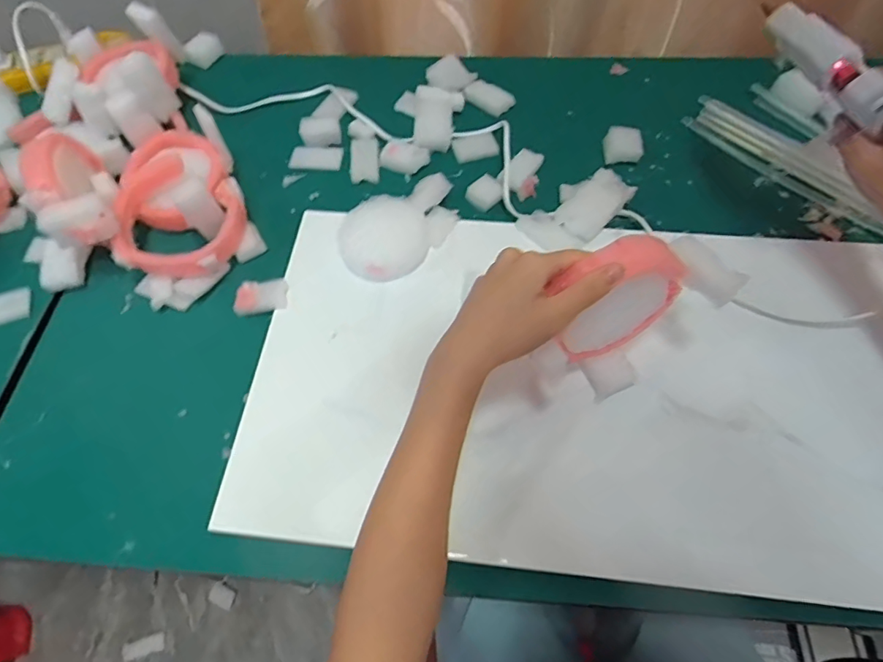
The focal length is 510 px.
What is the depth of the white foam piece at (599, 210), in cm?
48.1
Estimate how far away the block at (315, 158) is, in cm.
54.5
